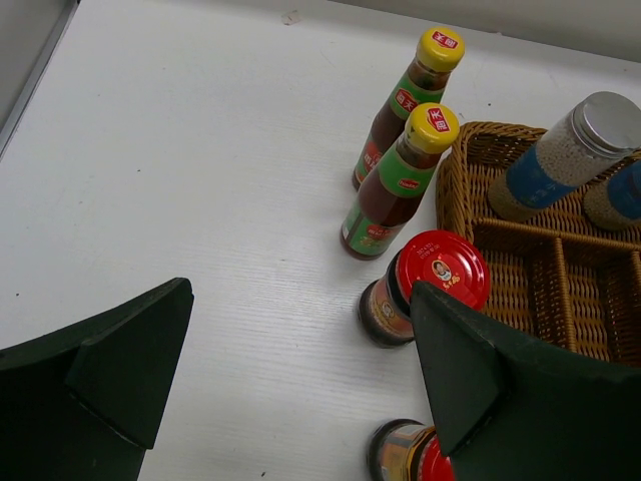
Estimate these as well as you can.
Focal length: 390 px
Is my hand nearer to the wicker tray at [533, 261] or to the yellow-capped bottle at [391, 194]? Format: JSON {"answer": "yellow-capped bottle"}
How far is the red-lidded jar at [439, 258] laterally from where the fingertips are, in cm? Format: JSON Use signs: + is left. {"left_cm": -9.2}
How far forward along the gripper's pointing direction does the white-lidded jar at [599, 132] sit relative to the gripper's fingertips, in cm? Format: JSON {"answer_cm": 18.5}
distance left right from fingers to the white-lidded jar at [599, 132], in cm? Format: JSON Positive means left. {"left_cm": -23.2}
